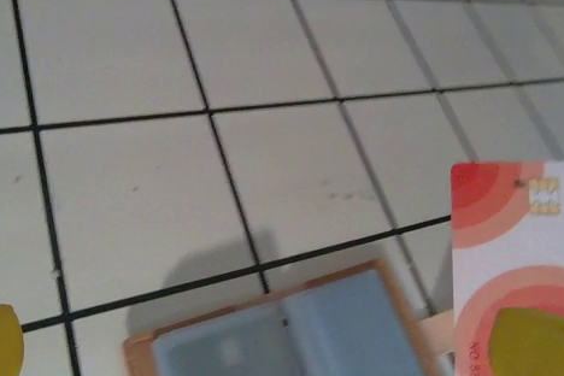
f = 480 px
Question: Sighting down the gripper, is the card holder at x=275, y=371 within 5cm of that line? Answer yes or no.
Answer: No

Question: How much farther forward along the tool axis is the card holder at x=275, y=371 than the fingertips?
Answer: 8.9cm more.

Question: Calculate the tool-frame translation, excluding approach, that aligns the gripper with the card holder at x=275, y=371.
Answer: It's 1.2cm to the right and 12.1cm down in the gripper's frame.

